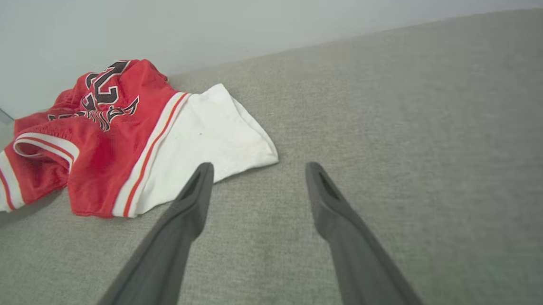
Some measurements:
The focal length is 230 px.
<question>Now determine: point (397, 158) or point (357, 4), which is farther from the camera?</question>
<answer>Point (357, 4) is farther.</answer>
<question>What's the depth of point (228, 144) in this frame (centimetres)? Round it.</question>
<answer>Depth: 20 centimeters.</answer>
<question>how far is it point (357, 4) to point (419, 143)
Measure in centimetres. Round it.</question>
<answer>It's about 38 centimeters.</answer>
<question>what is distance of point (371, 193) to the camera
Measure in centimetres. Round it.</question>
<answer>14 centimeters, roughly.</answer>
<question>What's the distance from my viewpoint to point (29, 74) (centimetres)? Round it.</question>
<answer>About 60 centimeters from the camera.</answer>
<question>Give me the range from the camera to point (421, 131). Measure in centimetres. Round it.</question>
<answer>Around 17 centimeters.</answer>
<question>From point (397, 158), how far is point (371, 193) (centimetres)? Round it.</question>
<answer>approx 3 centimeters</answer>
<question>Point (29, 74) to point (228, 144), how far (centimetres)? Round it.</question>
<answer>Estimated: 80 centimeters.</answer>
